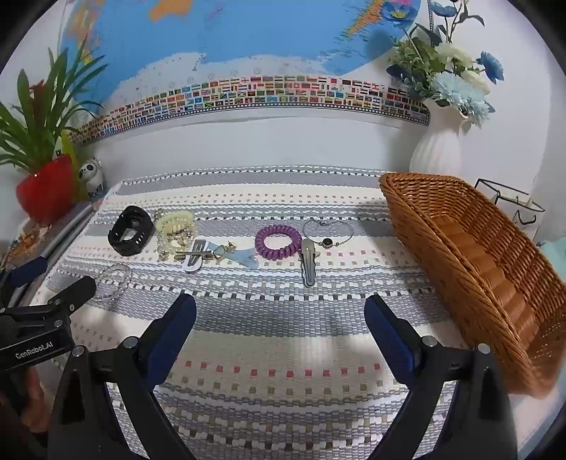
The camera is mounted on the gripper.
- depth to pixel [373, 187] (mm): 343
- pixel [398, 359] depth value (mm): 66
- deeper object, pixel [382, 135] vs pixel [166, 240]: pixel [382, 135]
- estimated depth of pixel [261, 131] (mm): 357
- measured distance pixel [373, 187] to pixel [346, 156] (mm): 81
